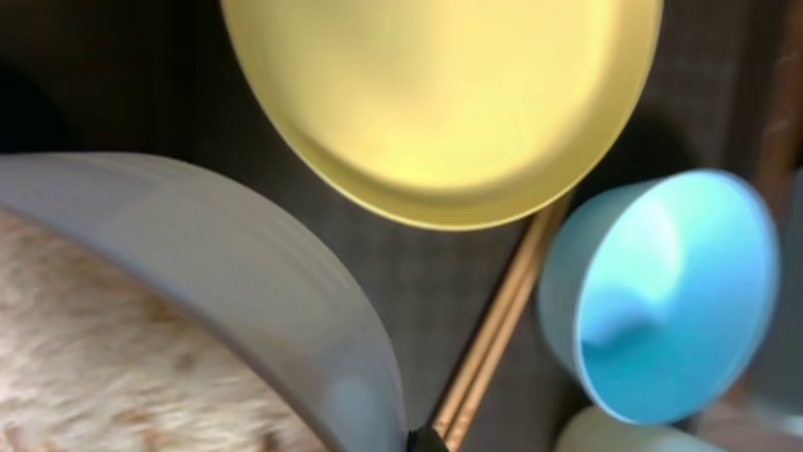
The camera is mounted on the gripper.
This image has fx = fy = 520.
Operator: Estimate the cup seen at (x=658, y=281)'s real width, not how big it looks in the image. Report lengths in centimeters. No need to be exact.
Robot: 12cm
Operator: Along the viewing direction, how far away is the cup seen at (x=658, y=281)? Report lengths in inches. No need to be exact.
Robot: It's about 11in away.
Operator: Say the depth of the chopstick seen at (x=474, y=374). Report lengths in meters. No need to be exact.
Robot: 0.26m or so.
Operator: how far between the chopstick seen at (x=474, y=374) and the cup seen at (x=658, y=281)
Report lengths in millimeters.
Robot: The distance is about 120mm.
